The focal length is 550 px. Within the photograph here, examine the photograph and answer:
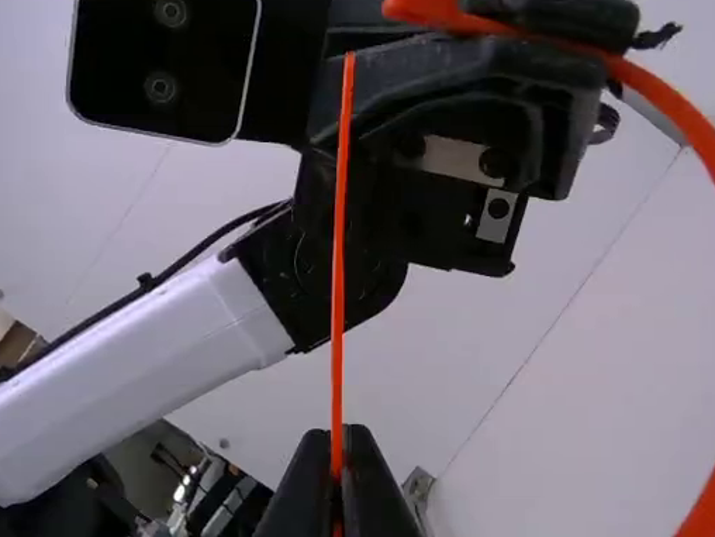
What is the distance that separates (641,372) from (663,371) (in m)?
0.029

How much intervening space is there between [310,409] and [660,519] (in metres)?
0.473

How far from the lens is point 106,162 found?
0.758 metres

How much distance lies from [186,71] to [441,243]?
83mm

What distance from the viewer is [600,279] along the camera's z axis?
78.6 cm

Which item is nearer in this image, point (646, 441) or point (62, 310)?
point (646, 441)

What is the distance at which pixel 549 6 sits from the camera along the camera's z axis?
0.216 ft

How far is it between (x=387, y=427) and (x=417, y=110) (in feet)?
2.544

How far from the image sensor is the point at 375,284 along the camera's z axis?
225mm

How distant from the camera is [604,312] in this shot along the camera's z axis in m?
0.729

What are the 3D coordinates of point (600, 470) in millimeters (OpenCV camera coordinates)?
(245, 203, 568)

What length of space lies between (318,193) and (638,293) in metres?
0.654

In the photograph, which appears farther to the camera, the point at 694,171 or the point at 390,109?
the point at 694,171

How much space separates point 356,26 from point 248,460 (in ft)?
2.621

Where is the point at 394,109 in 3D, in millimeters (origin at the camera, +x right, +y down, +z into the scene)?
(7, -30, 103)

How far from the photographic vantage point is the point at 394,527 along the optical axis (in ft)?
0.204

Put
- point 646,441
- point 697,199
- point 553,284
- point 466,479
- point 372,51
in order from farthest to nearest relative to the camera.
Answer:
point 553,284
point 466,479
point 697,199
point 646,441
point 372,51

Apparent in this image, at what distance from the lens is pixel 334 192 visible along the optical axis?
144 mm

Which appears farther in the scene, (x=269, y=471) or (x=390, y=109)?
(x=269, y=471)

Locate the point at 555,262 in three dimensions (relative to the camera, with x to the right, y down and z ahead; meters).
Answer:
(0.288, -0.009, 0.814)

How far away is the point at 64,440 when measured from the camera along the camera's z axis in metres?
0.268

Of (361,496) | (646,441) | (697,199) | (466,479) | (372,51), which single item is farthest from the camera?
(466,479)

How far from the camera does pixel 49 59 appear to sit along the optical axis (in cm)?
73.3
